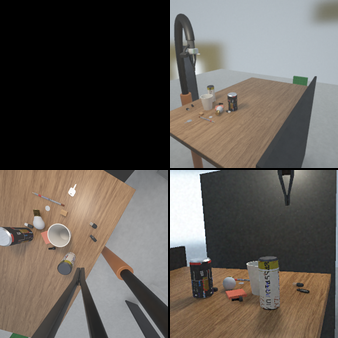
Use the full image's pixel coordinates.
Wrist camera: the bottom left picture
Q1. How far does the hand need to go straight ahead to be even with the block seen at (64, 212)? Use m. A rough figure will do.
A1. 0.26m

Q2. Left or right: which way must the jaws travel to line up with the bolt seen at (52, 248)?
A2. left

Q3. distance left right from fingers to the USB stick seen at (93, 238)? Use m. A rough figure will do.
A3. 0.04m to the right

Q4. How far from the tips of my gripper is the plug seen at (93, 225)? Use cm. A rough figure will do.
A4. 27cm

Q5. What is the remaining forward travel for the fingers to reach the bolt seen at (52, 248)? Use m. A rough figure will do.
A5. 0.26m

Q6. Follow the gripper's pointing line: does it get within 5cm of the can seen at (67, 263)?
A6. no

